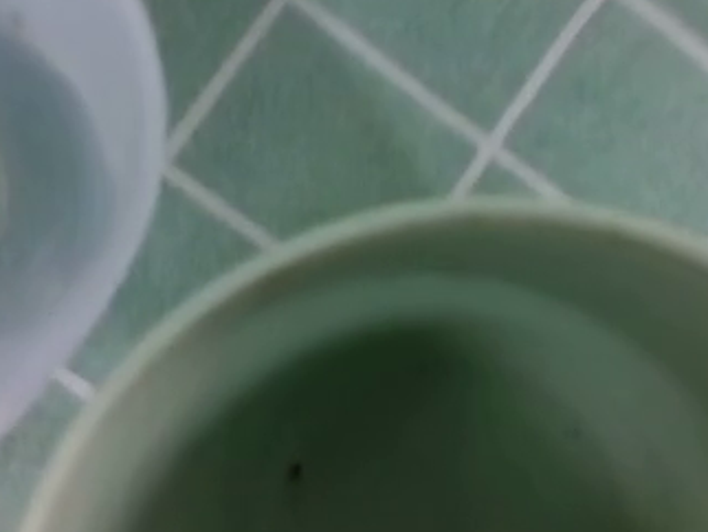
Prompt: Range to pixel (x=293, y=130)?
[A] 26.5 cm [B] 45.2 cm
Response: A

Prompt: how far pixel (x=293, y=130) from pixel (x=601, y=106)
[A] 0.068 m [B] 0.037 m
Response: A

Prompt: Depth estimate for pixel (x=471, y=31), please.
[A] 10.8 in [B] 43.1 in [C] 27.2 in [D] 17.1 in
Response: A

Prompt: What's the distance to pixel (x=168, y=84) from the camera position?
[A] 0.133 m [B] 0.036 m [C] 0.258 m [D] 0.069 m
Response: C

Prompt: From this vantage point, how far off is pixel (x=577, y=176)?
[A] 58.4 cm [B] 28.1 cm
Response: B

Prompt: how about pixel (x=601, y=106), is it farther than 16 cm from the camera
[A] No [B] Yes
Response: B

